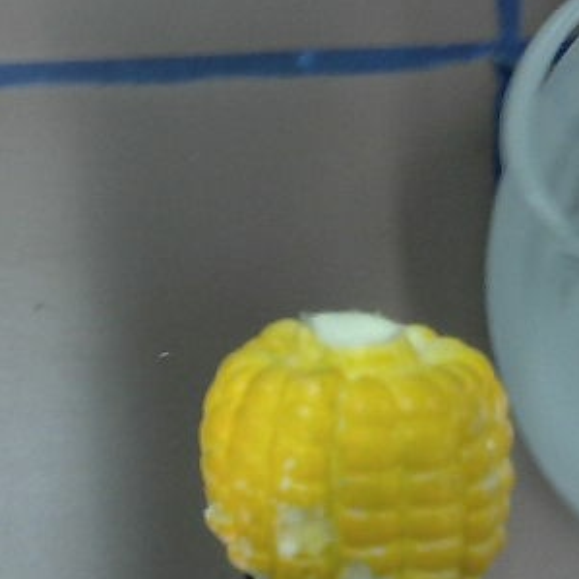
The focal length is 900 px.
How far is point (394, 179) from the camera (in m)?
0.348
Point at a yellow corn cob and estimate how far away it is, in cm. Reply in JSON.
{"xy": [357, 436], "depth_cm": 11.9}
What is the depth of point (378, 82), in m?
0.345
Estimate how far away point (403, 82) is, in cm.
34.5
